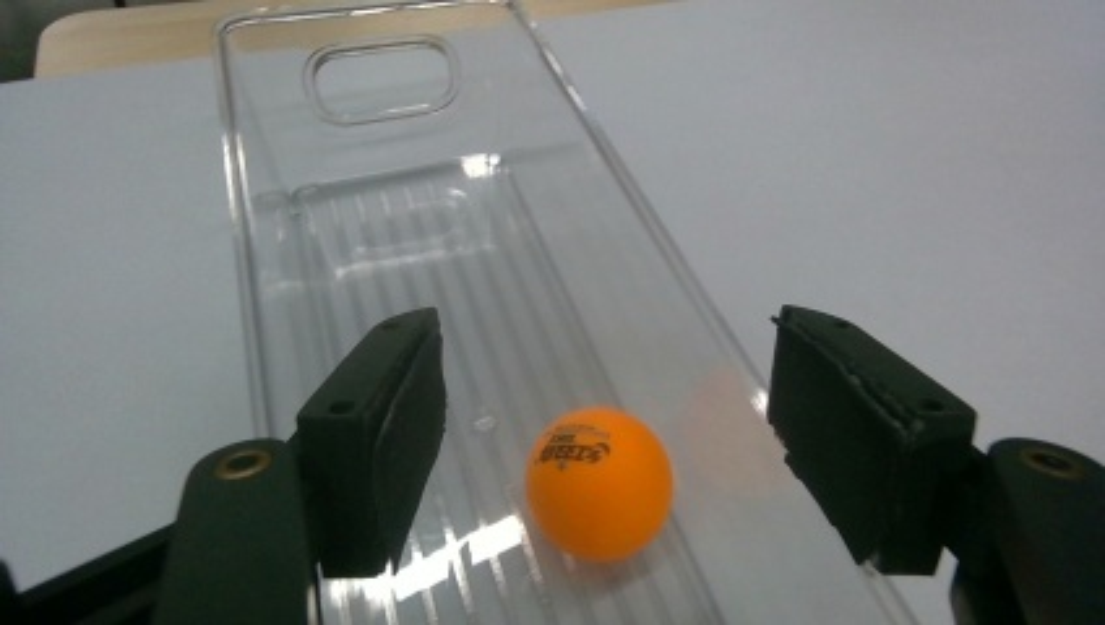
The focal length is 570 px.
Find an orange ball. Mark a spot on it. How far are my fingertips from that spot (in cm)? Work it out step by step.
Where the fingertips would meet: pixel (601, 350), depth ≈ 11.4 cm
Orange ball: pixel (600, 480), depth ≈ 14.7 cm
Forward = object depth − fingertip depth = 14.7 − 11.4 = 3.3 cm
Right of the fingertips ≈ 0.3 cm
Down from the fingertips ≈ 3.6 cm
Straight-line distance = √(forward² + right² + down²) = √(3.3² + 0.3² + 3.6²) = 4.9 cm
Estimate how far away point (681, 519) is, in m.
0.178
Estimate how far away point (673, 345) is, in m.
0.213
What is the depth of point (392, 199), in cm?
23.9
